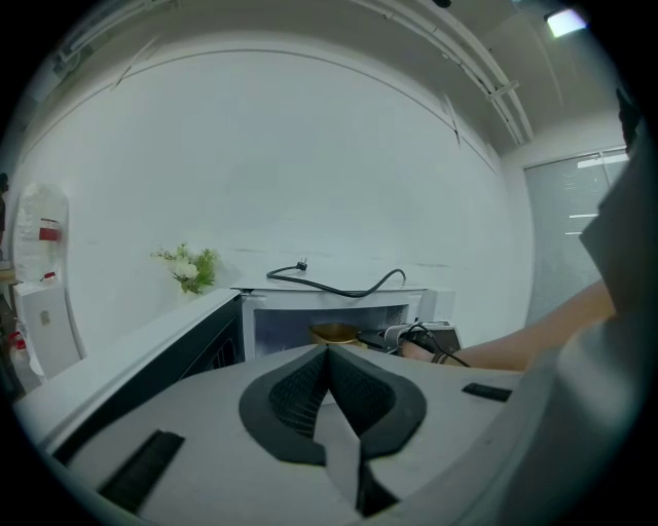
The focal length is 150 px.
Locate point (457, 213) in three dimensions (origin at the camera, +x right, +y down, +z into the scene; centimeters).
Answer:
(83.5, -32.9, 82.3)

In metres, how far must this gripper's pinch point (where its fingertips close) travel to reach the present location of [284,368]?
0.050

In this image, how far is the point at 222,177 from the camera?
469 millimetres

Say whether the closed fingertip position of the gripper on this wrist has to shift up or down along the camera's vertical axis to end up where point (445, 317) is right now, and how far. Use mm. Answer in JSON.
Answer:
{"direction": "down", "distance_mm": 65}

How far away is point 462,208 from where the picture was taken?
847mm

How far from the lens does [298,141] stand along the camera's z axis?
542 mm

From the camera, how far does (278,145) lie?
1.704ft

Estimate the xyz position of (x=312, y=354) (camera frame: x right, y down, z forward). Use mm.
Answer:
(-11, 59, 91)

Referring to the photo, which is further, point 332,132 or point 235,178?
point 332,132

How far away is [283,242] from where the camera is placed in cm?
54.5

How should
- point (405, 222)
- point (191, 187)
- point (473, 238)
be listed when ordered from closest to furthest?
1. point (191, 187)
2. point (405, 222)
3. point (473, 238)

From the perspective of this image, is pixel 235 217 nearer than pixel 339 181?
Yes

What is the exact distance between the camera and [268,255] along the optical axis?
1.746 feet

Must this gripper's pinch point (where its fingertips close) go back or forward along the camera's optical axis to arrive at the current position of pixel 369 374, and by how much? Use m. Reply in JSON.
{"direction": "back", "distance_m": 0.045}

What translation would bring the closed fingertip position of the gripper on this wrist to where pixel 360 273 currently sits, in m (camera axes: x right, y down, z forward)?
(0.118, -0.010, 0.515)

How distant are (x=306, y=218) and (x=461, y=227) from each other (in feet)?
3.267

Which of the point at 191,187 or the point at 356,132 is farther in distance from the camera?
the point at 356,132

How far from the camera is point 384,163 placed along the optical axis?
656 mm

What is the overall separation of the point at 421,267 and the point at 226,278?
0.855m

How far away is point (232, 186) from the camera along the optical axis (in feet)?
1.587

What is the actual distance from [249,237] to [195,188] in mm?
294

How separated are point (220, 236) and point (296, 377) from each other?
57.4 centimetres

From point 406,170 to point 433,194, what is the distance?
0.221 m

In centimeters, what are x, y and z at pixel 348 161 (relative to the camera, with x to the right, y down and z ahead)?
(8.1, -44.4, 60.5)

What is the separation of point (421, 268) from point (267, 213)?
739 mm

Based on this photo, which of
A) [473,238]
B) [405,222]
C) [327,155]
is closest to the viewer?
[327,155]

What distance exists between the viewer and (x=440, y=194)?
774 millimetres
